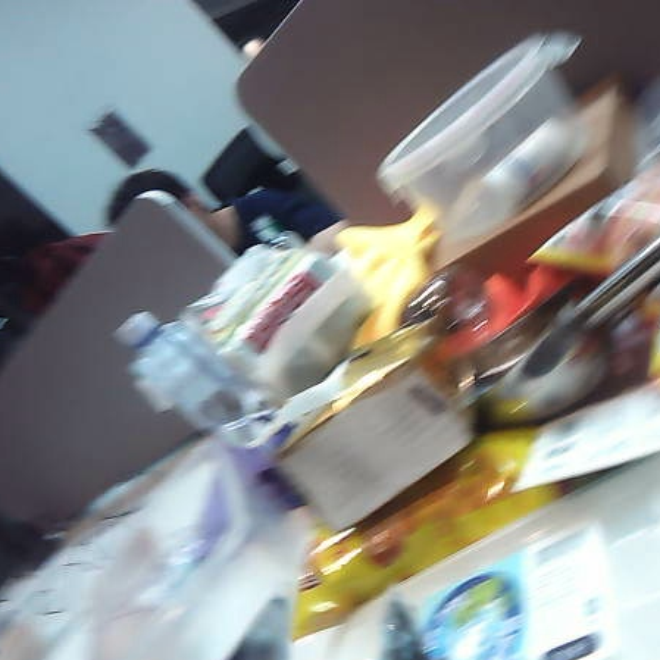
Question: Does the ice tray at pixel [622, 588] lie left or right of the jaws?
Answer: Right

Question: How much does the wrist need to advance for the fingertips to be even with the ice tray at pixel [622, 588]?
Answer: 111 mm

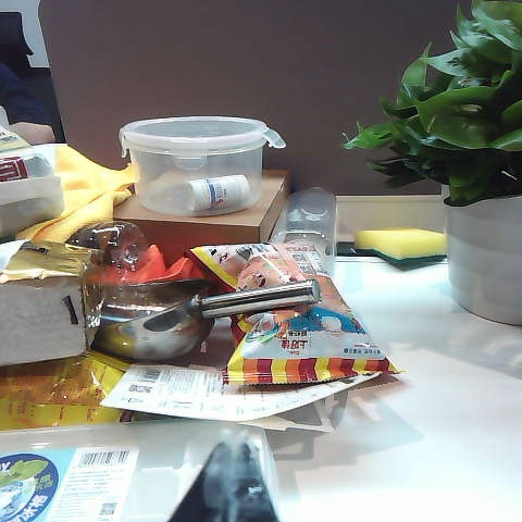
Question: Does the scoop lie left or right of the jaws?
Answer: Left

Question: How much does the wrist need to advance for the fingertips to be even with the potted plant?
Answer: 285 mm

